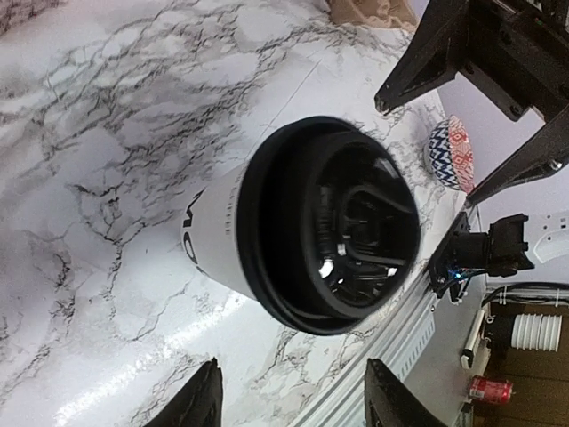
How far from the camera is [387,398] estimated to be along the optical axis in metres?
0.068

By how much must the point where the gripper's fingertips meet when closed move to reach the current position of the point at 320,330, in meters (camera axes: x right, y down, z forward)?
(0.010, -0.013, 0.011)

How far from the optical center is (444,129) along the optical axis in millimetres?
357

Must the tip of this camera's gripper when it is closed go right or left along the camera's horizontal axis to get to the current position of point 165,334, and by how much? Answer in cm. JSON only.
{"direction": "left", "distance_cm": 8.1}

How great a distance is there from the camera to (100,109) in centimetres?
15.2

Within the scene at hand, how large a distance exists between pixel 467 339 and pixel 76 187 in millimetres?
710

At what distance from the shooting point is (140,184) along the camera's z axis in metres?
0.169

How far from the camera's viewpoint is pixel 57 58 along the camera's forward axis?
13.1 cm

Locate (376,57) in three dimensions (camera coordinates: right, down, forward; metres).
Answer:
(0.117, -0.220, 0.357)

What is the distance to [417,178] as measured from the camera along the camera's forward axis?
0.395m

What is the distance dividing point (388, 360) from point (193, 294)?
0.267 metres

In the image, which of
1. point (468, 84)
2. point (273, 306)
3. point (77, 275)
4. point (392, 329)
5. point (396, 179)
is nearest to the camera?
point (273, 306)

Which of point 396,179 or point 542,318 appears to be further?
point 542,318

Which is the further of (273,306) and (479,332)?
(479,332)

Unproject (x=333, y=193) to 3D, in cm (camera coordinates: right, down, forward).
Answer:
(1.4, -0.8, 9.6)

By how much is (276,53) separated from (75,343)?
10.75 inches

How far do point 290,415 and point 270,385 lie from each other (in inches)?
1.76

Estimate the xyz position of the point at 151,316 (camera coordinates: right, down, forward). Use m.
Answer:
(-0.087, 0.061, 0.168)

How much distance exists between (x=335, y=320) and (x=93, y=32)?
0.224m

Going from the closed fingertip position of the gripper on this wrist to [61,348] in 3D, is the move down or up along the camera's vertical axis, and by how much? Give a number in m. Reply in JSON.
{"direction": "down", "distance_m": 0.022}

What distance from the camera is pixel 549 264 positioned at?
1.696ft

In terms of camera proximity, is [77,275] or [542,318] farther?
[542,318]

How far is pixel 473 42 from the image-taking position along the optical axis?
12.7 cm

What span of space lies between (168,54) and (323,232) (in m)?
0.179

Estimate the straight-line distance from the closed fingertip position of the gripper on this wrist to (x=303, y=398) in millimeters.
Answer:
186

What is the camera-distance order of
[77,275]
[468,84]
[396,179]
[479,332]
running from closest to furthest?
1. [396,179]
2. [77,275]
3. [468,84]
4. [479,332]

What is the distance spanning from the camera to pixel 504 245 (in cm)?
37.0
